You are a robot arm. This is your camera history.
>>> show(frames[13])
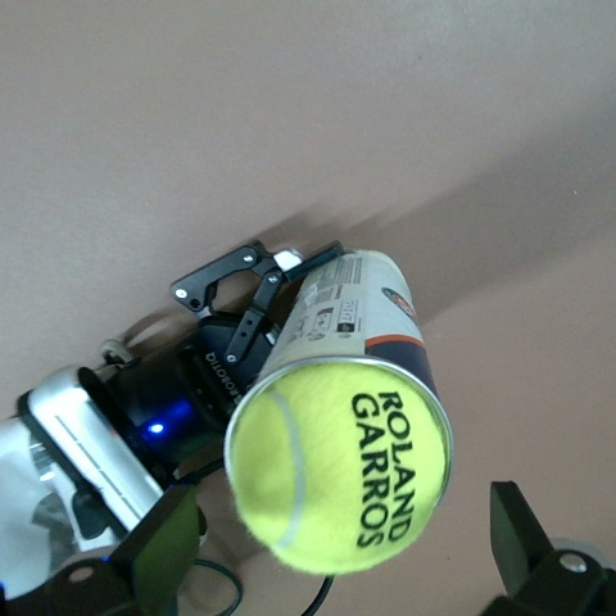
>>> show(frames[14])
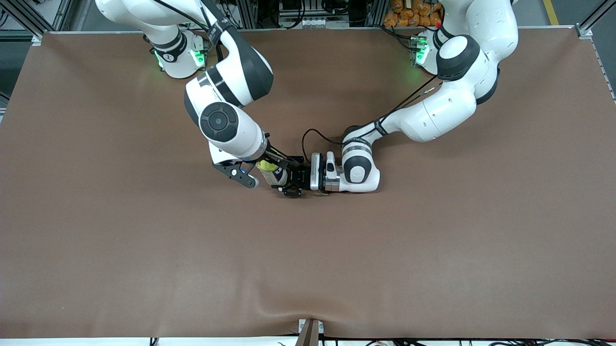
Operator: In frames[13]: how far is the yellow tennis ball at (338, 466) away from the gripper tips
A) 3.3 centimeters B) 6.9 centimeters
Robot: A
